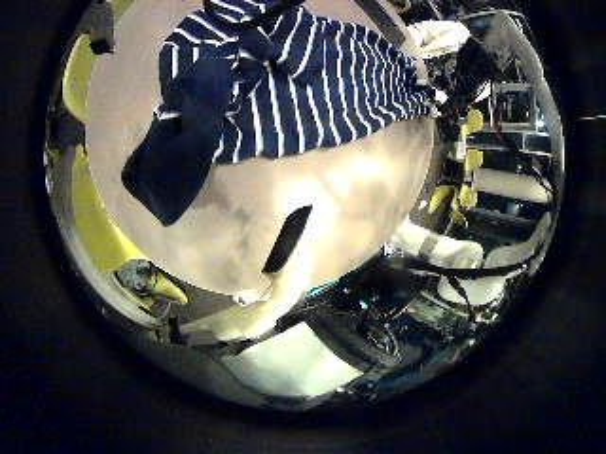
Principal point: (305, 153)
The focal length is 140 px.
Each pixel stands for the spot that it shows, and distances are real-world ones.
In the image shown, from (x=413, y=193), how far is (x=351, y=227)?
23.5 cm

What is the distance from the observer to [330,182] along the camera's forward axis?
22.1 cm

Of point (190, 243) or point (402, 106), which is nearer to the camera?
point (190, 243)

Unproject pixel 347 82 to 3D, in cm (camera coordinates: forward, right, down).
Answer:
(20.8, 6.7, -11.3)

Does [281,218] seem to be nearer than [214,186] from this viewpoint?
No

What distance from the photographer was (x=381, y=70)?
245 millimetres

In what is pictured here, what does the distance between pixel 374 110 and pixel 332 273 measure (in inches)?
13.22

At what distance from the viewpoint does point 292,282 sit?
0.678 ft

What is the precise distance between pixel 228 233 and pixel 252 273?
0.088m

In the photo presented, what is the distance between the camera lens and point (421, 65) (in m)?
0.344

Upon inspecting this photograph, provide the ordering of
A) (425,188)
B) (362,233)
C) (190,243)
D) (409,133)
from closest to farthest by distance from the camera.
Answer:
(190,243) < (362,233) < (409,133) < (425,188)

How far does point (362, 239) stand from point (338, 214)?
106 mm

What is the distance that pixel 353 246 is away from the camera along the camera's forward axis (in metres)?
0.254

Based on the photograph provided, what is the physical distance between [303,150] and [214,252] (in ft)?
0.650

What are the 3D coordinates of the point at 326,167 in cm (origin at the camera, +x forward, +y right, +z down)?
(21.7, 3.3, 2.2)

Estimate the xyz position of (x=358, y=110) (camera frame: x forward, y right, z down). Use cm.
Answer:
(22.3, 8.8, -7.0)

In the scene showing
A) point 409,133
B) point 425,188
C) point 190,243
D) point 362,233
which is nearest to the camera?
point 190,243

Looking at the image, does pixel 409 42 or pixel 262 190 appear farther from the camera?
pixel 409 42

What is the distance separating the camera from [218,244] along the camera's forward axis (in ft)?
0.524

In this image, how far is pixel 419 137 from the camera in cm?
32.8

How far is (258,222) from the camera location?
181 mm

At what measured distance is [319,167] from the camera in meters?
0.211

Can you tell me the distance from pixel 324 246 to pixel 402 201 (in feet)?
0.763
